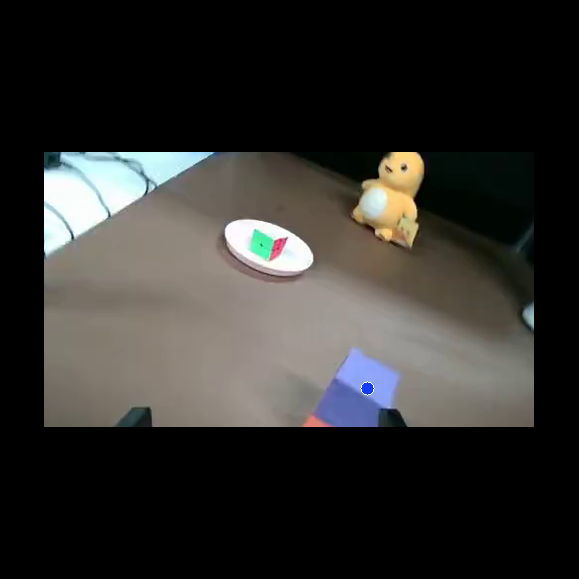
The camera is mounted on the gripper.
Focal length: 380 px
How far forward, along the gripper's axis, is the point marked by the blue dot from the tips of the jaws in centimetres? 20.9 centimeters
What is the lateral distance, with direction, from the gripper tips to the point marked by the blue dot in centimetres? right by 8.2 centimeters
